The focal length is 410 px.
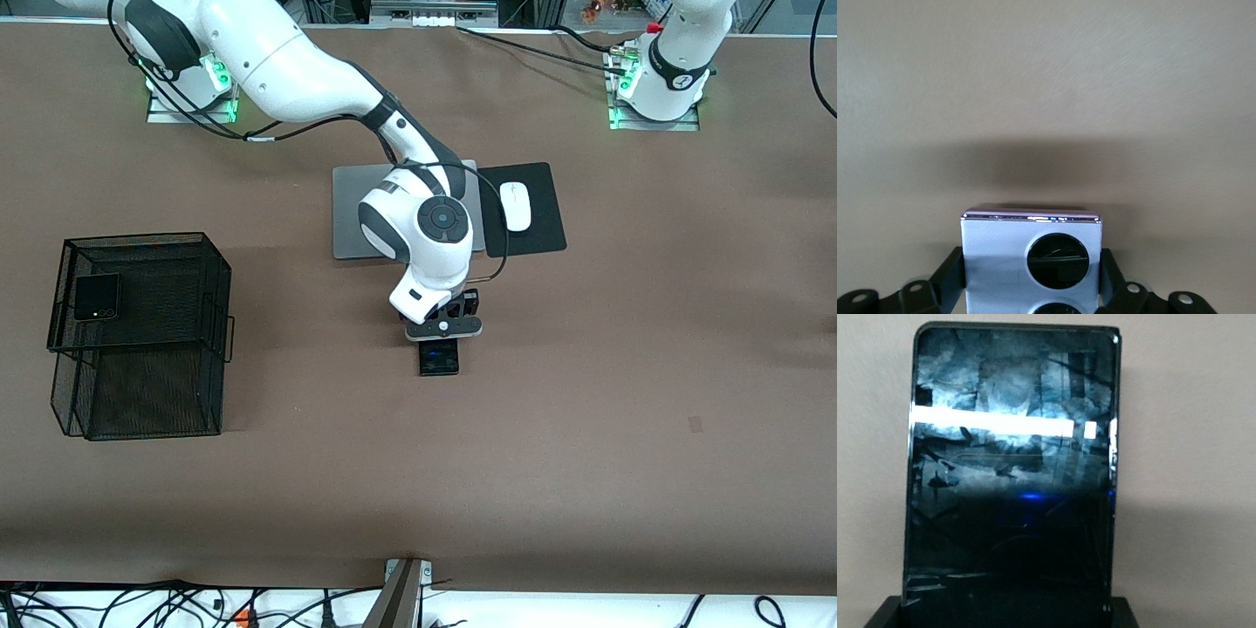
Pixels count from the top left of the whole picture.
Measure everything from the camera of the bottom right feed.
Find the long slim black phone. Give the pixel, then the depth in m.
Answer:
(1012, 463), 0.138 m

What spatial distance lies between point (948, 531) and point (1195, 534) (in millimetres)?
105

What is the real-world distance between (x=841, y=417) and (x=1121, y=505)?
0.407ft

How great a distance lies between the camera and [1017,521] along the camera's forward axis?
0.138 m

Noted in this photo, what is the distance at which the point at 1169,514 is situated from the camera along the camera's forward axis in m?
0.177

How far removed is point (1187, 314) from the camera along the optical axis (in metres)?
0.173

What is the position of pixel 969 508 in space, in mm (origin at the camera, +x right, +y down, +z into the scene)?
(-26, 13, 139)

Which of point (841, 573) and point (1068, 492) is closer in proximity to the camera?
point (1068, 492)

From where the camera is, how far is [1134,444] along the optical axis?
17.5 centimetres

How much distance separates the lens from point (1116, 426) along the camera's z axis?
0.461 ft

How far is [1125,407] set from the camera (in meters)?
0.174

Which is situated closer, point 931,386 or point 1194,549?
point 931,386

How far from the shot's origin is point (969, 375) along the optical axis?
13.6 cm

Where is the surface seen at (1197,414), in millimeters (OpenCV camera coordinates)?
(64, -24, 175)

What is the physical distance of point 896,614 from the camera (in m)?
0.139

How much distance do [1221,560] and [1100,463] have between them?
0.268 feet

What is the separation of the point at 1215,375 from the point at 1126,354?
0.128 ft

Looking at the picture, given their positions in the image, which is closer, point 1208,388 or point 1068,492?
point 1068,492
